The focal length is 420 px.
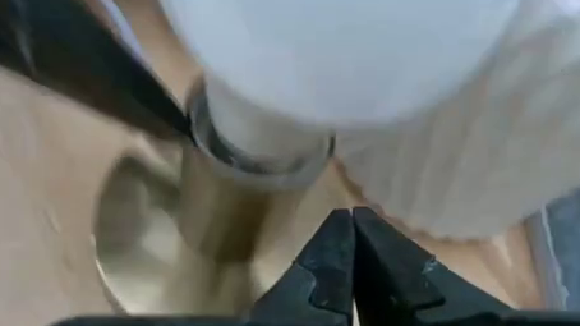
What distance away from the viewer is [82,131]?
6.95 inches

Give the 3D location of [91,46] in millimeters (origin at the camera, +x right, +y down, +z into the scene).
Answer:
(-39, -23, 84)

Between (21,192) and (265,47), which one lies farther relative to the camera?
(21,192)

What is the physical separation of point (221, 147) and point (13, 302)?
0.098m

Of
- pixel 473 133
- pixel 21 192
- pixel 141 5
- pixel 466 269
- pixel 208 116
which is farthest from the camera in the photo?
pixel 141 5

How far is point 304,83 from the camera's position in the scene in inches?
2.67

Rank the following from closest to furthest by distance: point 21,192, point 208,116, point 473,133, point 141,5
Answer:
point 208,116
point 473,133
point 21,192
point 141,5

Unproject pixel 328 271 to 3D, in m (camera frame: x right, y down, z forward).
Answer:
(0.007, 0.018, 0.070)

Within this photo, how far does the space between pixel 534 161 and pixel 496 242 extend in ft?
0.284

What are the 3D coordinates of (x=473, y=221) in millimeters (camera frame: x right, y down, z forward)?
(78, 25, 170)

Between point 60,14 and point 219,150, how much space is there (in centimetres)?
4.1

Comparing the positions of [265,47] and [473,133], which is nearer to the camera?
[265,47]

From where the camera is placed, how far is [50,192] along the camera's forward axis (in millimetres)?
161

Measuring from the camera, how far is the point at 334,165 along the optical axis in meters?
0.200

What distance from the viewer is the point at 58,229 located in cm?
15.5

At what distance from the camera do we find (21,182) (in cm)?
16.0

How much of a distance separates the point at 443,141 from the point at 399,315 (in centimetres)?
9.0

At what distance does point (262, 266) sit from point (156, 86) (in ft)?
0.308

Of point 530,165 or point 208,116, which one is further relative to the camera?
point 530,165

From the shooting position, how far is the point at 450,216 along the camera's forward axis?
16.8cm

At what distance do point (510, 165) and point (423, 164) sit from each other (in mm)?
31

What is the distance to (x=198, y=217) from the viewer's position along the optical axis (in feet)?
0.446

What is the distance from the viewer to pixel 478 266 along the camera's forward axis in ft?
0.628
